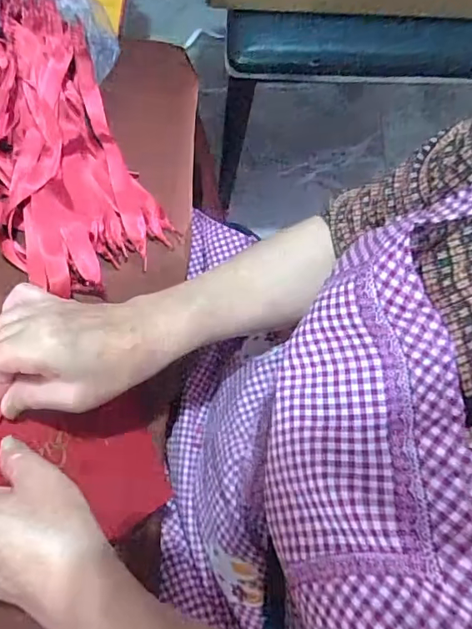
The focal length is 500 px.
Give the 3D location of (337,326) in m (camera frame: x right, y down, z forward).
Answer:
(0.052, 0.003, 0.296)

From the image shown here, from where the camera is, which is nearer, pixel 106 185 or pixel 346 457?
pixel 346 457

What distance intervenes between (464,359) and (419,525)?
0.078 metres

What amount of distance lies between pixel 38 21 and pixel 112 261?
10.83 inches

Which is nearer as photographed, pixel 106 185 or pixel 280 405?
pixel 280 405

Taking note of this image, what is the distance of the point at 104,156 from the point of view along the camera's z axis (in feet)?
1.549

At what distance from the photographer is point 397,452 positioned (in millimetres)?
267

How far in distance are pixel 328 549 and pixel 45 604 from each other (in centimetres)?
14.2

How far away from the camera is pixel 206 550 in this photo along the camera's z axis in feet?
1.438

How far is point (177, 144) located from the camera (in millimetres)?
649

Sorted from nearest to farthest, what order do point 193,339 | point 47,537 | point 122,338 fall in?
point 47,537 < point 122,338 < point 193,339

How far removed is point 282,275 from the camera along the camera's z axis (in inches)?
15.46

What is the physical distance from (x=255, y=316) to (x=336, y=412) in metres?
0.114

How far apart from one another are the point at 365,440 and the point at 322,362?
4.9 cm

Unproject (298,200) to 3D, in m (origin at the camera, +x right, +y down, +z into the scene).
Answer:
(0.123, -0.262, 1.112)

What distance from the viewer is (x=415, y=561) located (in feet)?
0.779

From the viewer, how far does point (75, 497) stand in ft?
0.913

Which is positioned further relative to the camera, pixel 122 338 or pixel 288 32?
pixel 288 32

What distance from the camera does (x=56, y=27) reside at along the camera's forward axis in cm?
47.0

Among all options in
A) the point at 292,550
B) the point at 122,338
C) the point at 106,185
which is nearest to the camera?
the point at 292,550

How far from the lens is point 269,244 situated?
16.44 inches

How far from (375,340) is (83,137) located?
346 millimetres

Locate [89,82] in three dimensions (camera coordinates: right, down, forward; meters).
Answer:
(-0.163, -0.259, 0.498)
